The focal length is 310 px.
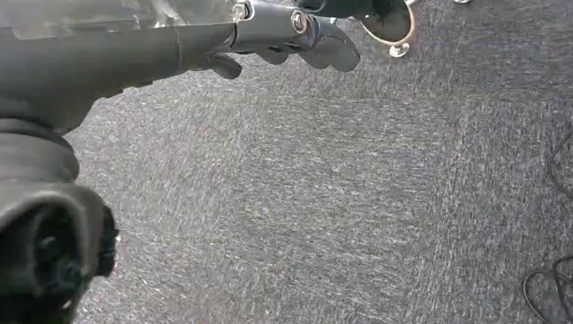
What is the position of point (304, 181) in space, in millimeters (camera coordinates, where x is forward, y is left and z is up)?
(735, -43, -45)

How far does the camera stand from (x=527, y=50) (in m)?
0.628

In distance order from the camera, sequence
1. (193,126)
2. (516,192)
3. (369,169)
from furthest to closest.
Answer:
1. (193,126)
2. (369,169)
3. (516,192)

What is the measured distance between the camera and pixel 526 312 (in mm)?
456

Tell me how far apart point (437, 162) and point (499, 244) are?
176 millimetres

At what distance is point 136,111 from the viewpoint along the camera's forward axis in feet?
4.126

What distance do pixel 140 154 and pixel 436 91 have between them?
957 millimetres

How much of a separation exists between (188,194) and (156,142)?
1.002ft

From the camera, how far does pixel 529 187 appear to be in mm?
524

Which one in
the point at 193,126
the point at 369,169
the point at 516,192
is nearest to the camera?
the point at 516,192

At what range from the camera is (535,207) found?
0.508 metres

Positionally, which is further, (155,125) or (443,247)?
(155,125)

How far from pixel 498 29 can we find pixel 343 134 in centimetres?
40.2

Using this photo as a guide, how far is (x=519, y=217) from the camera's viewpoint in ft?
1.674

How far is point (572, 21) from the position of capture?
614 millimetres

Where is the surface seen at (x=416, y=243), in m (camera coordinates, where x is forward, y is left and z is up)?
(0.565, -0.236, -0.148)

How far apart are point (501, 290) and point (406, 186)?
22.5 centimetres

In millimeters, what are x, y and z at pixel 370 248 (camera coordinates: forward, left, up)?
(599, -161, -167)

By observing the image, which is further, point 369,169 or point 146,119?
point 146,119

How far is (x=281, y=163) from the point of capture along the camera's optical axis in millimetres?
793

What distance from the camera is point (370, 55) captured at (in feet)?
2.670

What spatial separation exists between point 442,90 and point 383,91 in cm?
12.7

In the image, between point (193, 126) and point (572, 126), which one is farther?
point (193, 126)
